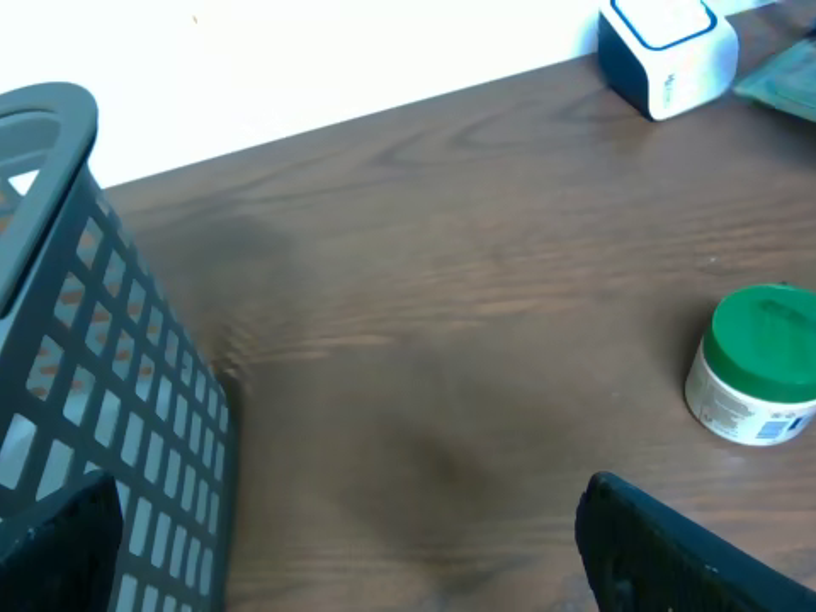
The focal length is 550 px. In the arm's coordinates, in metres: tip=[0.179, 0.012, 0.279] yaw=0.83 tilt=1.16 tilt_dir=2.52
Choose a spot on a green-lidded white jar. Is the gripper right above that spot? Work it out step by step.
Green-lidded white jar: pixel (776, 354)
Where the gripper would land: below the image
Gap right in the image ≈ 0.185 m
Gap up in the image ≈ 0.134 m
Image right, in the arm's axes = (cos(yaw), sin(yaw)) = (cos(0.83), sin(0.83)) = (0.675, 0.738)
Image up, in the arm's axes = (-sin(yaw), cos(yaw)) = (-0.738, 0.675)
Move = gap right · image right + gap up · image up = 0.185 · (0.675, 0.738) + 0.134 · (-0.738, 0.675) = (0.026, 0.227) m
Goal = tip + move = (0.179, 0.012) + (0.026, 0.227) = (0.205, 0.239) m
Distance to move = √(0.026² + 0.227²) = 0.228 m
Lined up (within 0.02 m)? 0.228 ≥ 0.02, so no
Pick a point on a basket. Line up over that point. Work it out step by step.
Basket: pixel (2, 368)
Where the gripper would land: below the image
Gap right in the image ≈ -0.125 m
Gap up in the image ≈ 0.065 m
Image right, in the arm's axes = (cos(yaw), sin(yaw)) = (cos(0.83), sin(0.83)) = (0.675, 0.738)
Image up, in the arm's axes = (-sin(yaw), cos(yaw)) = (-0.738, 0.675)
Move = gap right · image right + gap up · image up = -0.125 · (0.675, 0.738) + 0.065 · (-0.738, 0.675) = (-0.132, -0.048) m
Goal = tip + move = (0.179, 0.012) + (-0.132, -0.048) = (0.047, -0.036) m
Distance to move = √((-0.132)² + (-0.048)²) = 0.140 m
Already lined up (within 0.02 m)? 0.140 ≥ 0.02, so no
